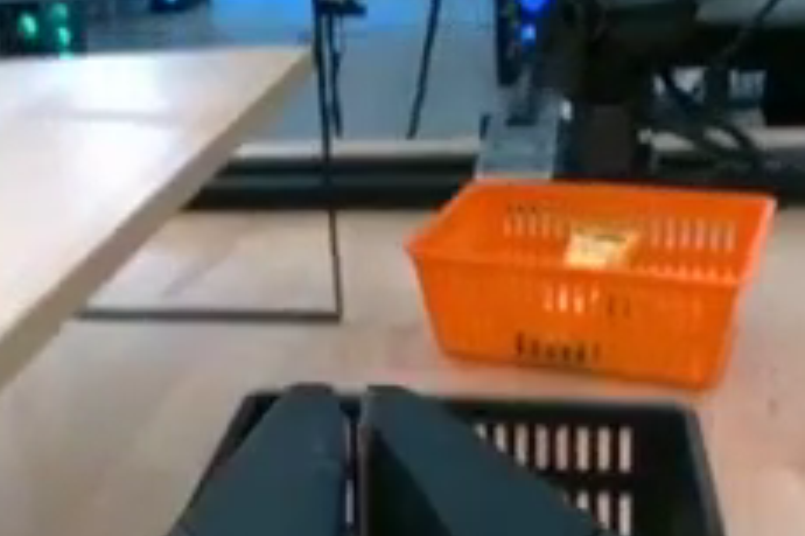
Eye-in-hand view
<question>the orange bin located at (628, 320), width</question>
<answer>0.141 m or so.</answer>
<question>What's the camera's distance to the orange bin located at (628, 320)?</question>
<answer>Its depth is about 0.507 m.</answer>
